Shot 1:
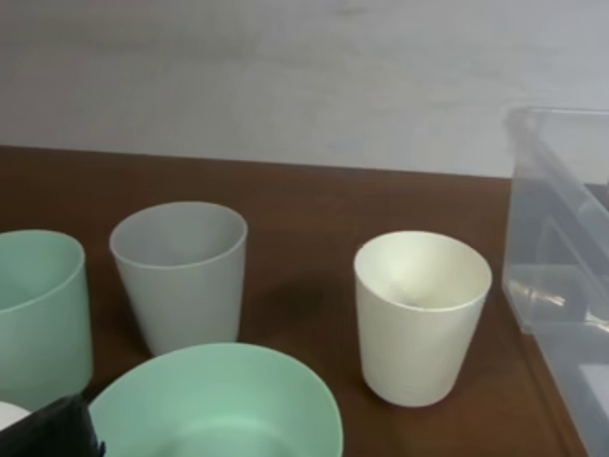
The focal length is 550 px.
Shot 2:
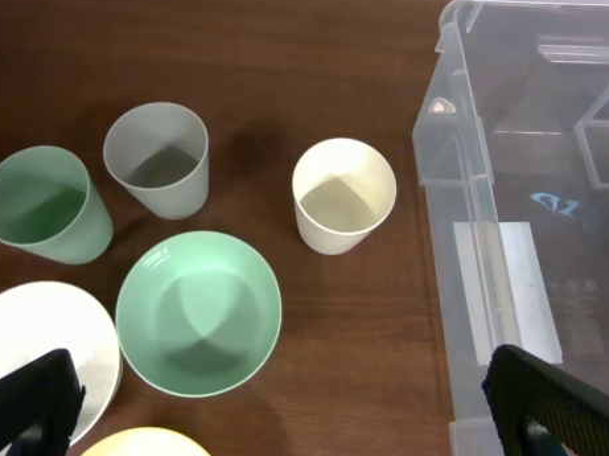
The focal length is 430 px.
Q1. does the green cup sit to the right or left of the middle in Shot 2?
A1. left

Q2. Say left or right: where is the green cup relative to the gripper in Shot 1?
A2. left

